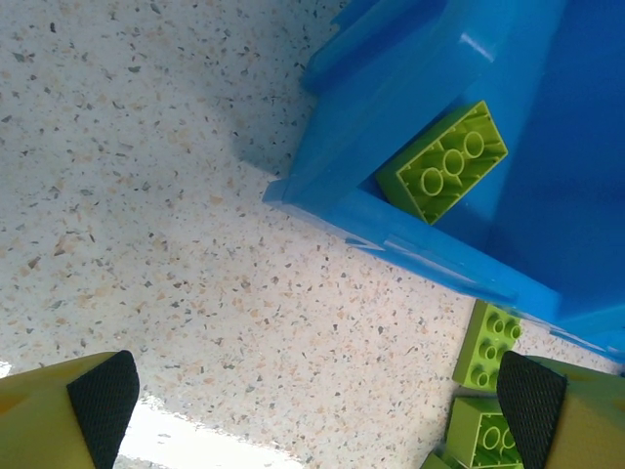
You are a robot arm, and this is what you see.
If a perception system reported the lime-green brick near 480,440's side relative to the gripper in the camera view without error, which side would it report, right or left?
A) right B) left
A) right
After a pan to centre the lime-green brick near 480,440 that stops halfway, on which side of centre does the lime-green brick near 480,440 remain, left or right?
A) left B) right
B) right
